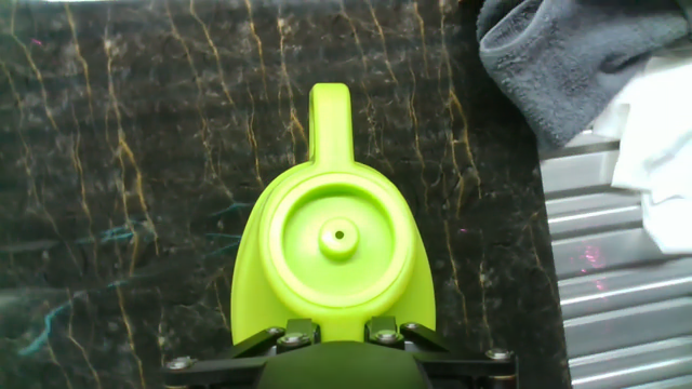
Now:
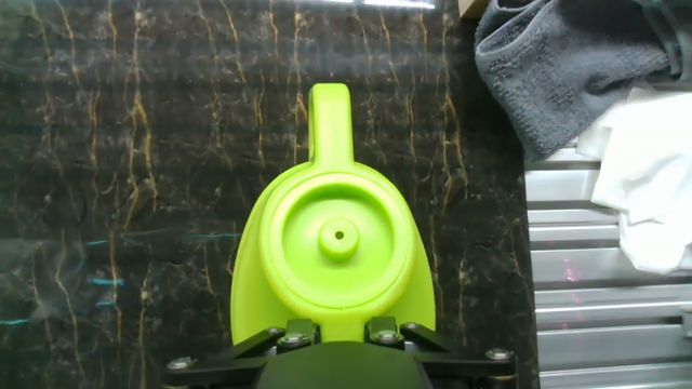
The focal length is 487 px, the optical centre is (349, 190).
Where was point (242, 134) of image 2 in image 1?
[237, 161]
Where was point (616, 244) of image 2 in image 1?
[640, 225]
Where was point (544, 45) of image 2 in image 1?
[554, 30]
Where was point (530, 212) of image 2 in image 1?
[548, 203]
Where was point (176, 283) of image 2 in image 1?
[192, 324]
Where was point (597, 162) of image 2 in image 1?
[615, 142]
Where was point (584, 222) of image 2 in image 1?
[604, 206]
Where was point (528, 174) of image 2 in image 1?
[543, 164]
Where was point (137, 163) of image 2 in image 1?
[132, 206]
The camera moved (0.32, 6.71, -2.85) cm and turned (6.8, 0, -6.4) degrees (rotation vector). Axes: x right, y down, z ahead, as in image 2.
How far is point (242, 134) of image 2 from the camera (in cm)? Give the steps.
In image 1: (237, 161)
Lens distortion: small
Corrected for the turn = (237, 161) rotated by (-6.8, 0, 6.4) degrees = (238, 206)
Parallax in y = 206 − 134 = 72 px
Pixels from centre = 206 − 190 = 16 px
Depth = (focal length × move down − pixels from centre × move ahead) / parallax = (487 × 6.71 − 16 × (-2.85)) / 72 = (3267.77 − (-45.6)) / 72 = 3313.37 / 72 = 46.0 cm
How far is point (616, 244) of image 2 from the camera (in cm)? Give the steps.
In image 1: (640, 225)
Lens distortion: small
Corrected for the turn = (640, 225) rotated by (-6.8, 0, 6.4) degrees = (637, 317)
Parallax in y = 317 − 244 = 73 px
Pixels from centre = 317 − 190 = 127 px
Depth = (focal length × move down − pixels from centre × move ahead) / parallax = (487 × 6.71 − 127 × (-2.85)) / 73 = (3267.77 − (-361.95)) / 73 = 3629.72 / 73 = 49.7 cm
